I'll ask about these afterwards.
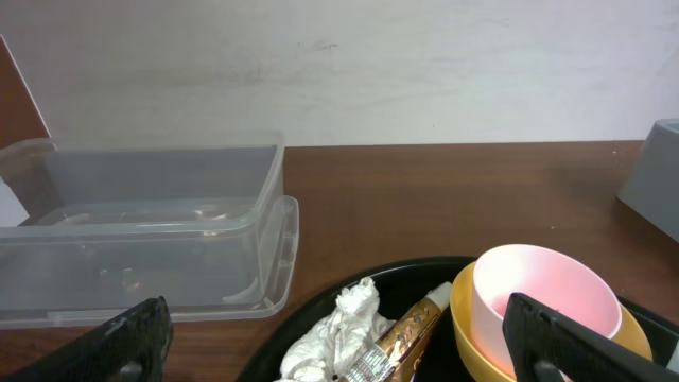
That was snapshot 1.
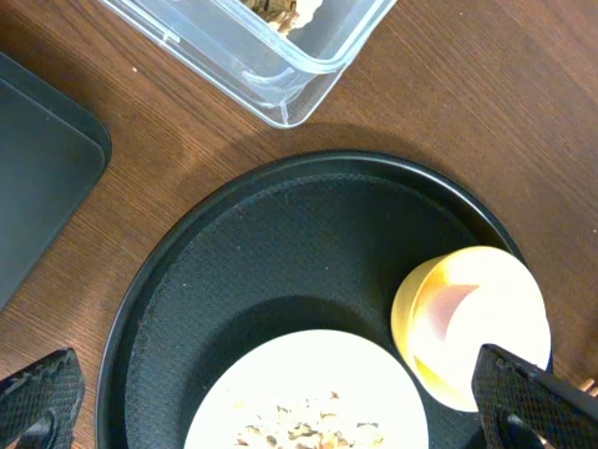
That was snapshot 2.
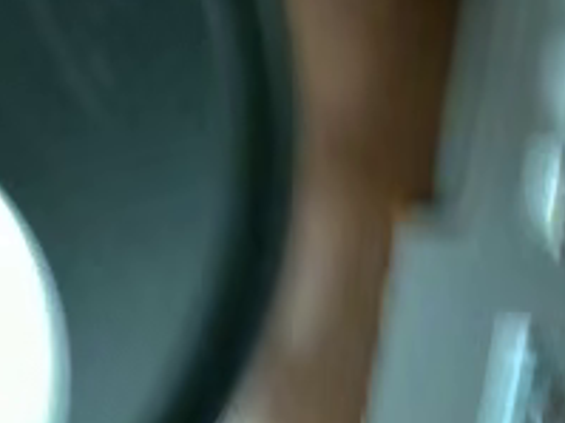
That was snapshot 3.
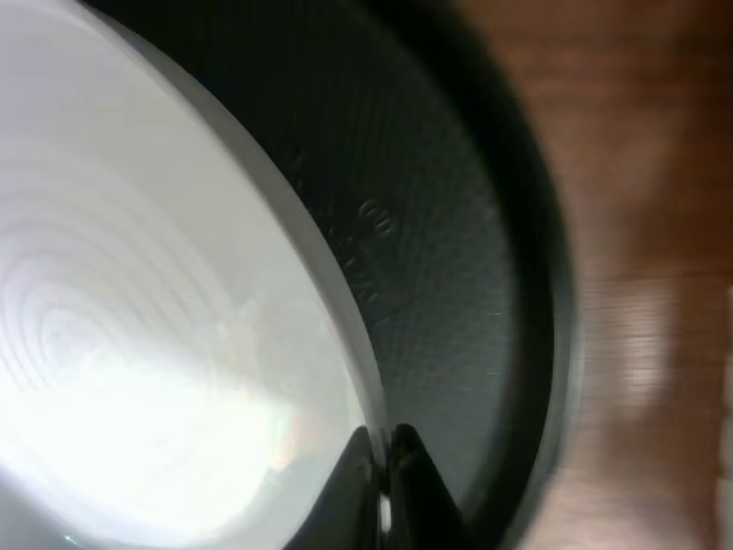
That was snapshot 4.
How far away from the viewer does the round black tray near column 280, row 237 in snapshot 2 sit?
~307mm
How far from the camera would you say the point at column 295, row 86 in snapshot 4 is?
~179mm
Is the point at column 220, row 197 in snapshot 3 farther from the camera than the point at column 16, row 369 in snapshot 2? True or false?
true
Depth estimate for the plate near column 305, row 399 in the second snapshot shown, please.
~301mm
